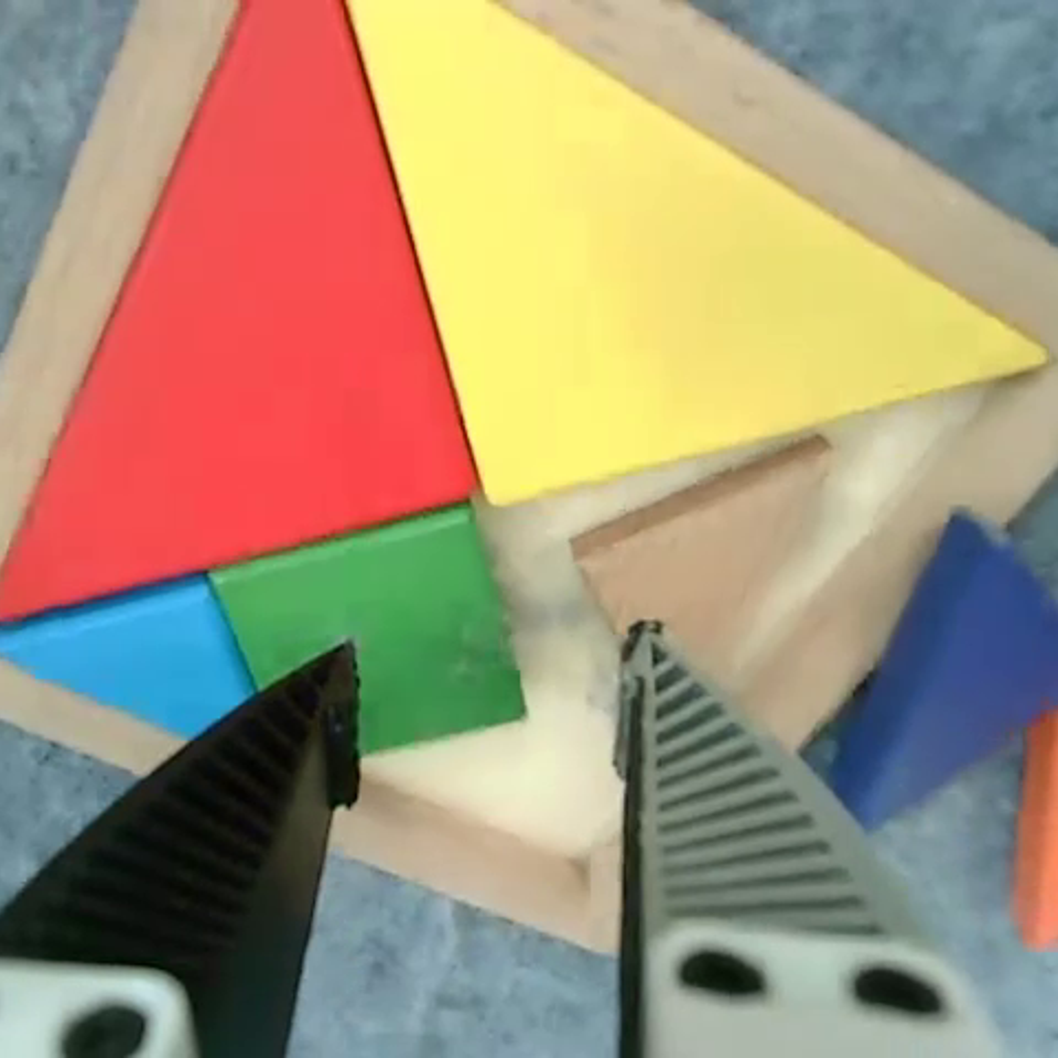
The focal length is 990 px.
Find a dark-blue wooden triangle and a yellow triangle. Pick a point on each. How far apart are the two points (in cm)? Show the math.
Dark-blue wooden triangle: at (984, 655), depth: about 13.3 cm
Yellow triangle: at (646, 303), depth: about 11.4 cm
Difference across the image: about 6.5 cm
Depth difference = 13.3 - 11.4 = 1.9 cm
Distance = sqrt(difference across the image^2 + depth difference^2) = sqrt(6.5^2 + 1.9^2) = 6.8 cm
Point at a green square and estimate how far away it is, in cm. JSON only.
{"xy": [406, 589], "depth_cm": 13.1}
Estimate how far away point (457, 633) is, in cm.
13.4
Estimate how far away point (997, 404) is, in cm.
12.1
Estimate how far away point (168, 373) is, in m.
0.118
